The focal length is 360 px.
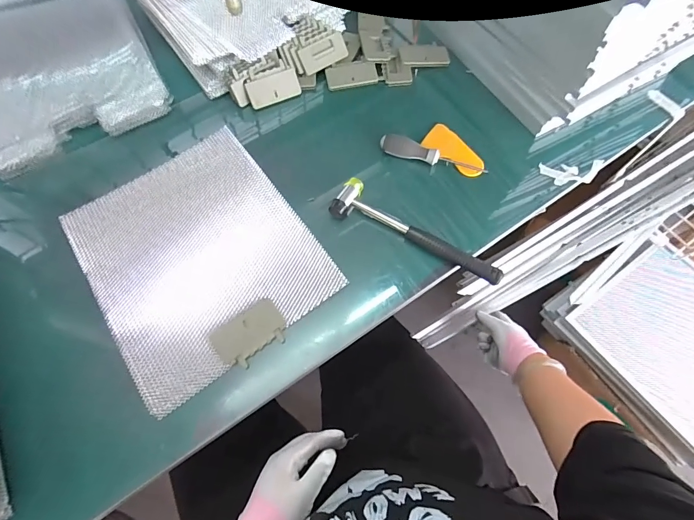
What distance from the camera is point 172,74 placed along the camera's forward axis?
767 millimetres

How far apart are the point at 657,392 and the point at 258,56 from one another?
2.905 ft

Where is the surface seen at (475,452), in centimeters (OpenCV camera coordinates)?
(17.2, 25.6, 48.4)

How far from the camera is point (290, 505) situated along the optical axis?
1.281 ft

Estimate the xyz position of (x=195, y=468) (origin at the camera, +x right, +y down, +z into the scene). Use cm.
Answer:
(-24.0, 33.0, 57.6)

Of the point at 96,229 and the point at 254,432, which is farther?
the point at 254,432

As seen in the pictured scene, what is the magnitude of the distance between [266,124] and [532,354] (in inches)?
44.18

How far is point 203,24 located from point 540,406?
2.490 ft

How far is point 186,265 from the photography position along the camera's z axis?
0.491 m

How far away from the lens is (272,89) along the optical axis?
593 millimetres

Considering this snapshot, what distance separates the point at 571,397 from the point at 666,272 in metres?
0.417

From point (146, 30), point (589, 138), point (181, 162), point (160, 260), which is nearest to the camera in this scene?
point (160, 260)

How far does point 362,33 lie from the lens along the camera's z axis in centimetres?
64.8

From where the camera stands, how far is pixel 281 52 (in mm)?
590

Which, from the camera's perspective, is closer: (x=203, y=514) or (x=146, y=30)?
(x=203, y=514)

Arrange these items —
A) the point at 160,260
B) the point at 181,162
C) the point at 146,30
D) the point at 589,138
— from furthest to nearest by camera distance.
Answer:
the point at 146,30, the point at 589,138, the point at 181,162, the point at 160,260

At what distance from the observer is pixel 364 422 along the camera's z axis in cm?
50.9

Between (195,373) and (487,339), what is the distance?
0.481 m

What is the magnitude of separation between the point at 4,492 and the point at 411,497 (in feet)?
1.393

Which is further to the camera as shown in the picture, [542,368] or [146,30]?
[146,30]

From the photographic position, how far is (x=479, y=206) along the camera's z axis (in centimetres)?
74.5

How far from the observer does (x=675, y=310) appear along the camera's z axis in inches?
26.10

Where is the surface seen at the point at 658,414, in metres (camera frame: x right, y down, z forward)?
(0.524, 0.259, 0.610)
